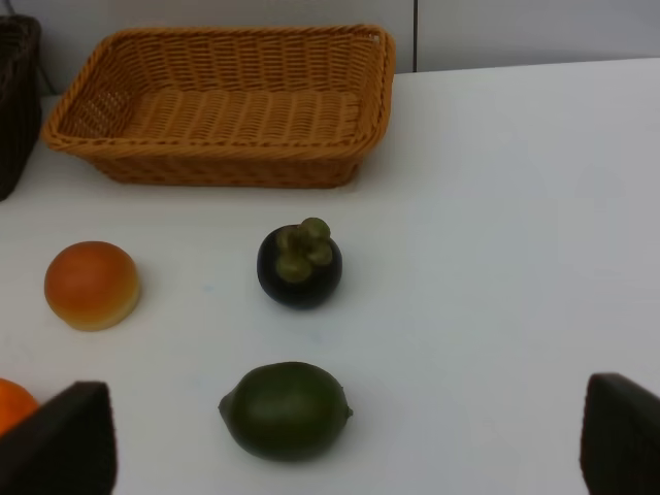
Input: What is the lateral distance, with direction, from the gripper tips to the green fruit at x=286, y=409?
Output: Roughly 2.3 cm to the left.
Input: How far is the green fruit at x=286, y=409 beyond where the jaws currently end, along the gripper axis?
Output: The green fruit at x=286, y=409 is 19.9 cm ahead.
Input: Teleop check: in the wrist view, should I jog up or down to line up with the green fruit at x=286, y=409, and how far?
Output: Should be 15.1 cm down.
